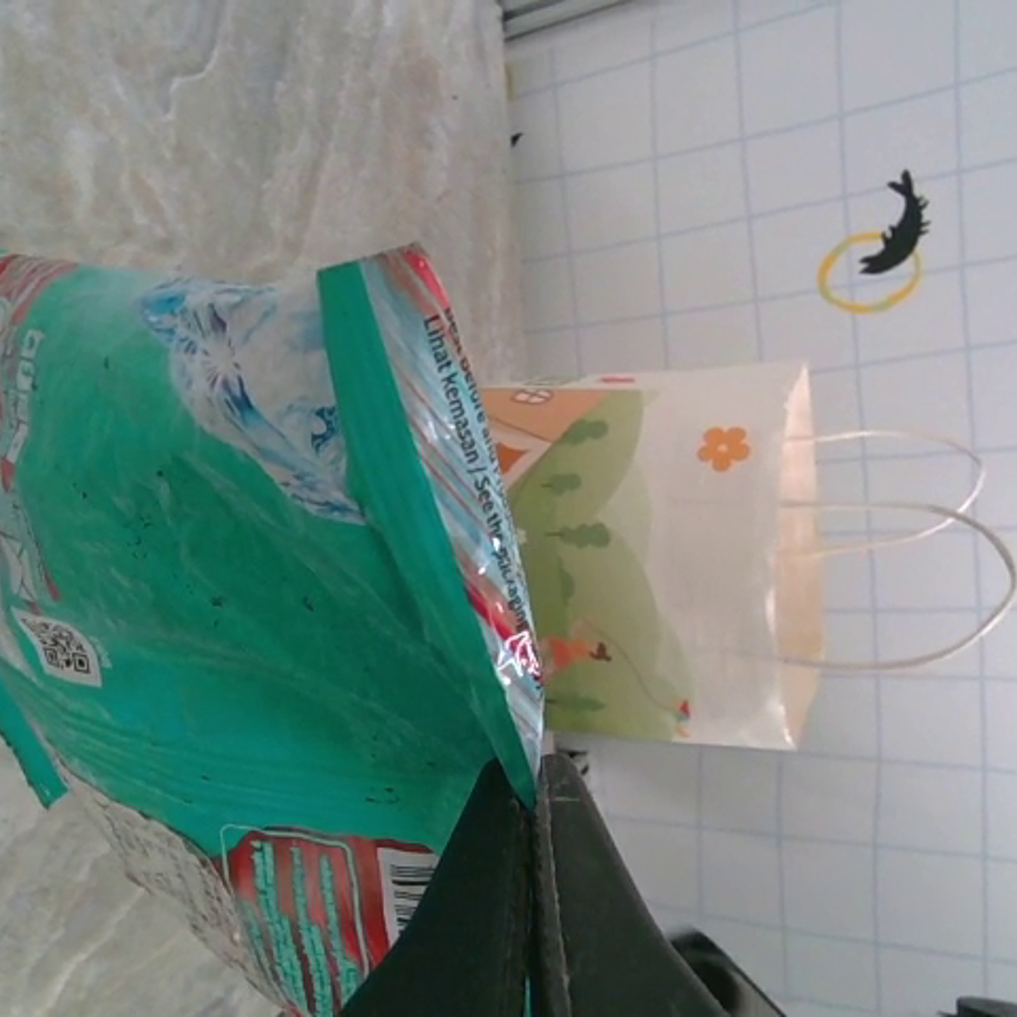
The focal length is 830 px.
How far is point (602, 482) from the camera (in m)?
0.425
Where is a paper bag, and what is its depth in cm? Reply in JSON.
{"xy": [691, 564], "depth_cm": 40.2}
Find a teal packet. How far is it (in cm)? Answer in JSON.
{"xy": [223, 617], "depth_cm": 11.2}
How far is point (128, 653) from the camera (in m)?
0.130
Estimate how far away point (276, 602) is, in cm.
10.5
